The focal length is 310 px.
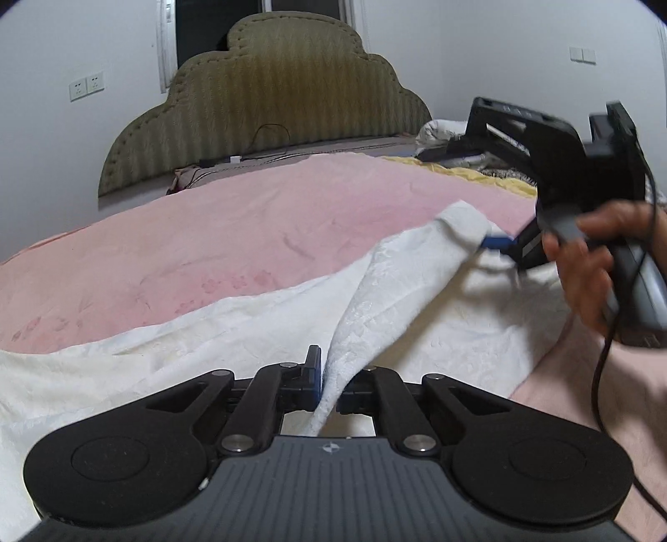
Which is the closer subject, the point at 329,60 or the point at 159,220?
the point at 159,220

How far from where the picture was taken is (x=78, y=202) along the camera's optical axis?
1.010m

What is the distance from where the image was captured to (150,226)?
0.443 metres

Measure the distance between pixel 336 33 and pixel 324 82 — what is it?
351mm

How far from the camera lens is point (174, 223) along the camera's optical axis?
445 millimetres

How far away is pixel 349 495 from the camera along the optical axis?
47 millimetres

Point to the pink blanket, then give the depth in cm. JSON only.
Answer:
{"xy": [250, 234], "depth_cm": 37.9}

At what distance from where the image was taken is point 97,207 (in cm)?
107.8

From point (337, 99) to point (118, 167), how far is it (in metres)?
1.198

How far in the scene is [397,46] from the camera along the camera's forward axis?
159.7 cm

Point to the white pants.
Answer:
[375, 308]

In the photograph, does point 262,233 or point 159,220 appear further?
point 159,220

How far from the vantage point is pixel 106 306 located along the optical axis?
257 mm

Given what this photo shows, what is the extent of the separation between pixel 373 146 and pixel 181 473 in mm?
1654

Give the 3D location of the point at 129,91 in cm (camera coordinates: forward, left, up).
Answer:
(97.2, 89.4, 83.5)

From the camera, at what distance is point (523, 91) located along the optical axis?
55.66 inches

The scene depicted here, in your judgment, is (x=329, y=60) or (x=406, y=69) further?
(x=406, y=69)

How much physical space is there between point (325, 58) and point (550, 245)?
5.584 ft

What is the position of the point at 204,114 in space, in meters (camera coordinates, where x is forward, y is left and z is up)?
(1.190, 0.575, 0.756)
